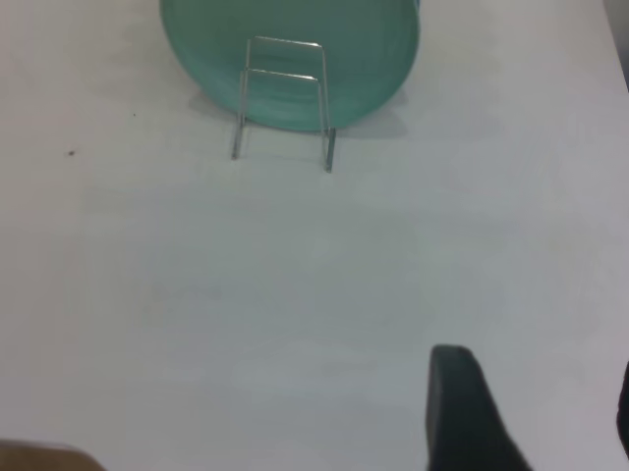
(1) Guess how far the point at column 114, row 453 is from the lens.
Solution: 403 millimeters
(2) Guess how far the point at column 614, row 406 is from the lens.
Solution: 432 millimeters
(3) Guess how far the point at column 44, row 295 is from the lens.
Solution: 458 millimeters
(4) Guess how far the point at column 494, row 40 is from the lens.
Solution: 617 millimeters
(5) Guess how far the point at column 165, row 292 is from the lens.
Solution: 463 millimeters
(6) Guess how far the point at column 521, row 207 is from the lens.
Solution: 516 millimeters
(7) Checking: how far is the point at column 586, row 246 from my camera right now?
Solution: 499 millimeters
